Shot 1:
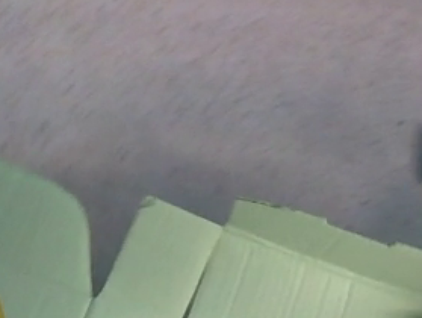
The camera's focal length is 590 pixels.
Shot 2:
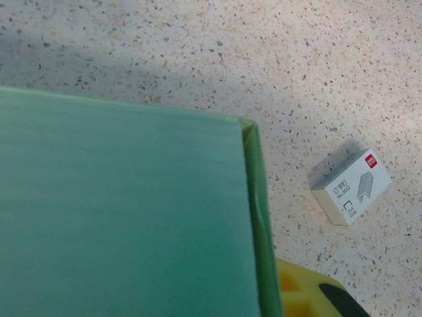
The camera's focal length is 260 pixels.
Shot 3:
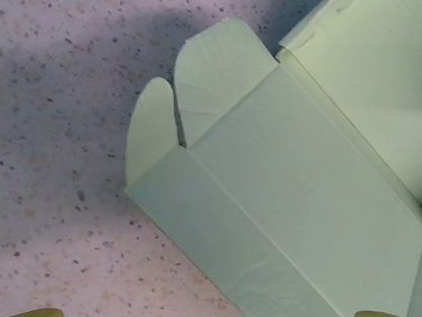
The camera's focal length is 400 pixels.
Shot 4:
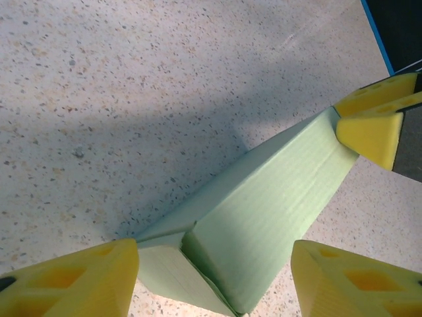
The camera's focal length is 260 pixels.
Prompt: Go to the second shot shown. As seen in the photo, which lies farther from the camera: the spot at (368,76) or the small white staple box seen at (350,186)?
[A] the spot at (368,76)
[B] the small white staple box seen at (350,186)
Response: A

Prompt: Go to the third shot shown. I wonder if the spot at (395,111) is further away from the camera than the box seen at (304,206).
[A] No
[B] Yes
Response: B

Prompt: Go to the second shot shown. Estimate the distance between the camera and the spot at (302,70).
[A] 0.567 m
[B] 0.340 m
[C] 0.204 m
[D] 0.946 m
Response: C

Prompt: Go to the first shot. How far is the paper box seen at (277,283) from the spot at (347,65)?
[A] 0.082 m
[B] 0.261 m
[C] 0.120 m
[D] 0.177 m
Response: B

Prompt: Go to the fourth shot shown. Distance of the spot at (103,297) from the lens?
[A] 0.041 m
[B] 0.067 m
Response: B

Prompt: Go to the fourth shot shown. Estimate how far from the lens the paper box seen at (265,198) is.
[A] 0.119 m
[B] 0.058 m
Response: A

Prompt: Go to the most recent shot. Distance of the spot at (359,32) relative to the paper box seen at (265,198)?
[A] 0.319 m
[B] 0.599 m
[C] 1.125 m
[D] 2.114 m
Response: B

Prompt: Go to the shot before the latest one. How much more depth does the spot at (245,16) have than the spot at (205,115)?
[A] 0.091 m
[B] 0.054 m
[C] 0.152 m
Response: A

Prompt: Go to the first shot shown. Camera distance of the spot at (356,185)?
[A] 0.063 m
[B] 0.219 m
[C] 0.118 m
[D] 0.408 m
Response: D

